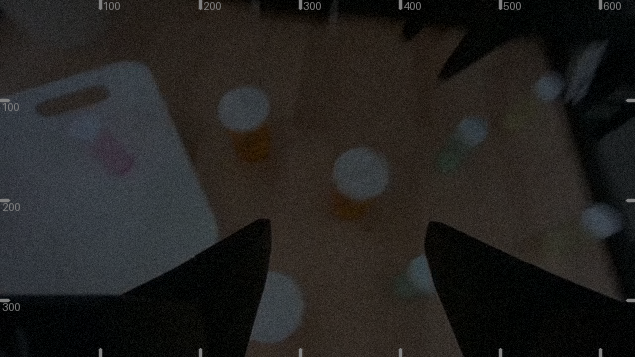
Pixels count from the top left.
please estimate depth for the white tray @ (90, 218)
29.0 cm
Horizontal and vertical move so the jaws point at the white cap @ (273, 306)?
left 4.1 cm / down 9.4 cm
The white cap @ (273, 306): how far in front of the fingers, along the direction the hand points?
7.4 cm
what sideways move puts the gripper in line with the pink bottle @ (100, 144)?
left 19.9 cm
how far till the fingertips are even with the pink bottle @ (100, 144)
17.0 cm
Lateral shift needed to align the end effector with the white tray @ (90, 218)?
left 22.0 cm
